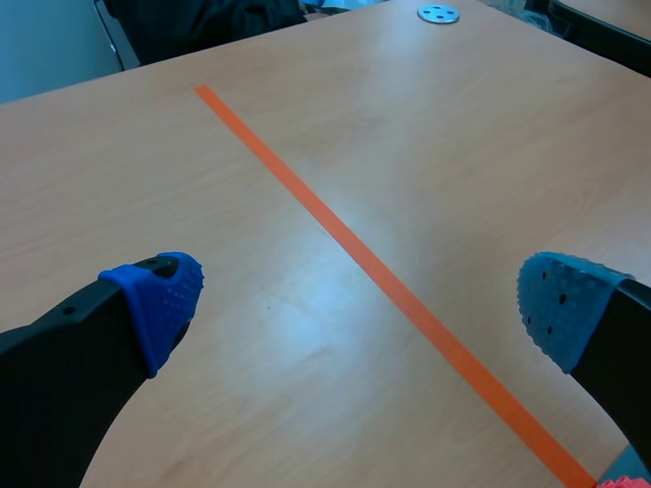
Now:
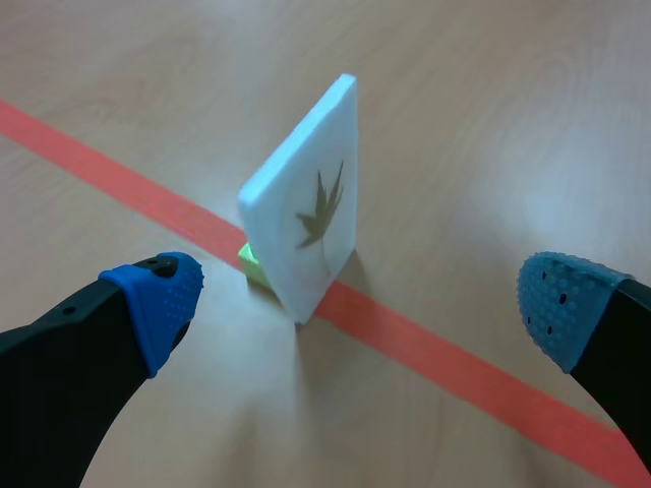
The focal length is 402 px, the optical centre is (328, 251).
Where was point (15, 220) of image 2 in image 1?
[247, 189]
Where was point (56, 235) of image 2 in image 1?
[263, 201]
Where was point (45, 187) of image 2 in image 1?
[263, 178]
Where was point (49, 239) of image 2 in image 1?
[259, 202]
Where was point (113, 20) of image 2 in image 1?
[317, 104]
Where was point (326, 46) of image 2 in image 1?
[425, 150]
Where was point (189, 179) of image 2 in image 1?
[330, 196]
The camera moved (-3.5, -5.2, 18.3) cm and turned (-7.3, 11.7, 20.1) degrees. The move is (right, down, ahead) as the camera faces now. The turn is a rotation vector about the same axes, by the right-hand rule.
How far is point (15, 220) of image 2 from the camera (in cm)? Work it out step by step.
Same point in image 1: (247, 189)
Lens distortion: small
Corrected for the turn = (247, 189) rotated by (7.3, -11.7, -20.1) degrees = (127, 180)
Disparity in x = 127 - 15 = 112 px
Pixels from centre = 127 - 328 = -201 px
Depth = (focal length * move right - pixels from centre * move ahead) / disparity = (402 * (-3.5) - (-201) * 18.3) / 112 = (-1407 - (-3678.3)) / 112 = 2271.3 / 112 = 20.3 cm
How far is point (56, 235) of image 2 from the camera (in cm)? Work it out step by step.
Same point in image 1: (263, 201)
Lens distortion: small
Corrected for the turn = (263, 201) rotated by (7.3, -11.7, -20.1) degrees = (150, 187)
Disparity in x = 150 - 56 = 94 px
Pixels from centre = 150 - 328 = -178 px
Depth = (focal length * move right - pixels from centre * move ahead) / disparity = (402 * (-3.5) - (-178) * 18.3) / 94 = (-1407 - (-3257.4)) / 94 = 1850.4 / 94 = 19.7 cm
